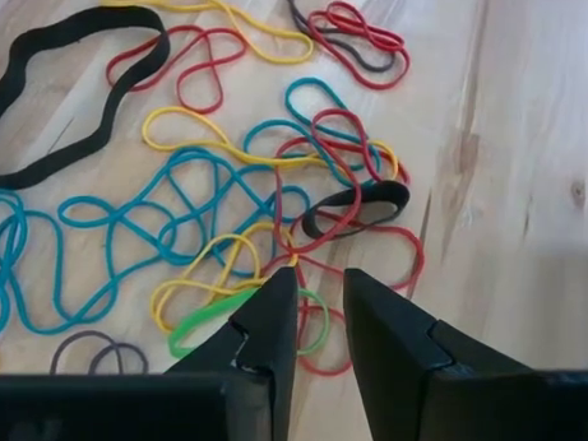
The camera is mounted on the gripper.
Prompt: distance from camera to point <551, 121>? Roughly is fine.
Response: Its depth is about 26 cm.

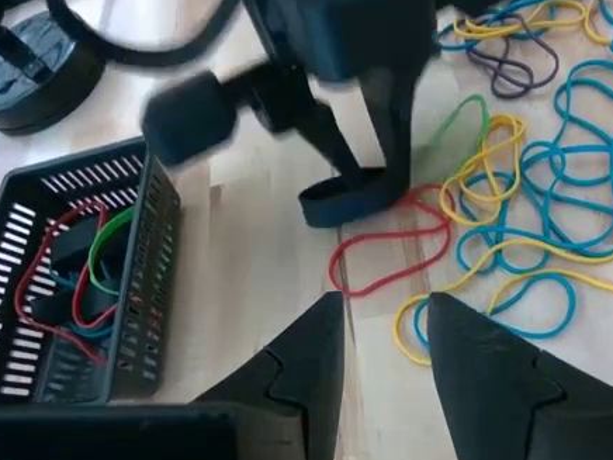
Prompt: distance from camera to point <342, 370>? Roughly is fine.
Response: Its depth is about 9 cm.

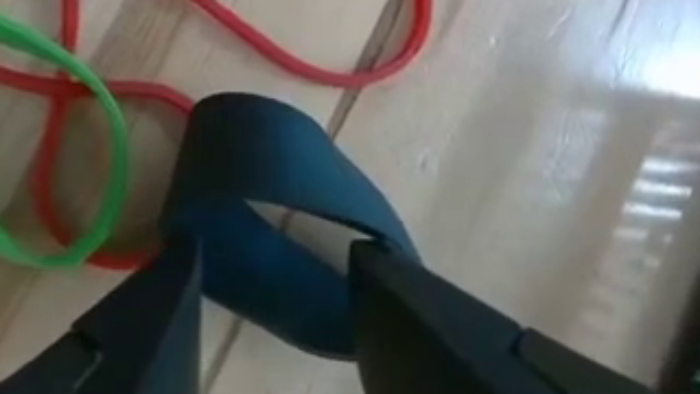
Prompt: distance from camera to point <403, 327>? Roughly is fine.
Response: Its depth is about 9 cm.

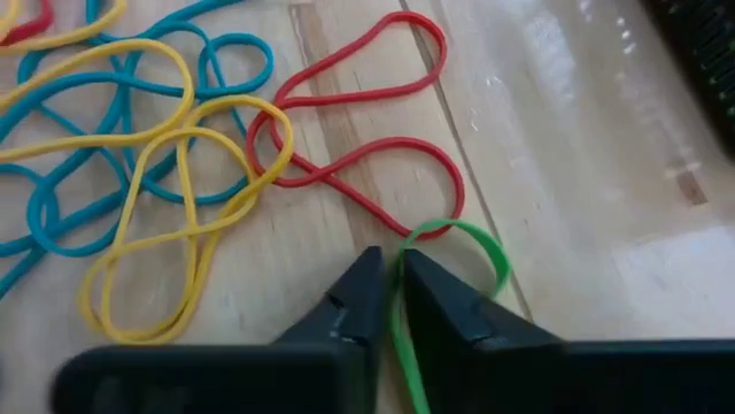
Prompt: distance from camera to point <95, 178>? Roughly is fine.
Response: Its depth is about 9 cm.

